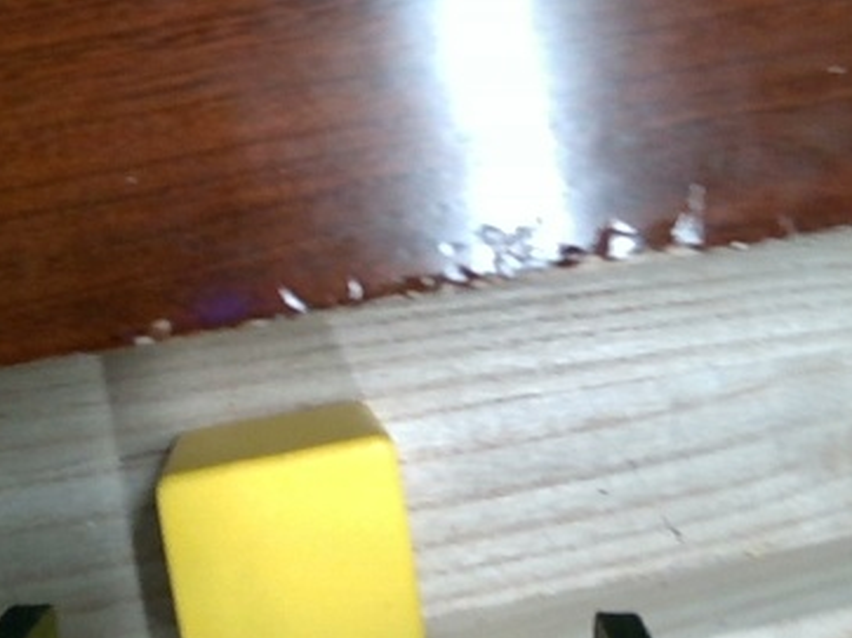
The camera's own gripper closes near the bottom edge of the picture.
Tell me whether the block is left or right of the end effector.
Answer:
left
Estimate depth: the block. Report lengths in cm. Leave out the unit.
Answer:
18.4
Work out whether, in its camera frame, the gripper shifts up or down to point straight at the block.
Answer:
up
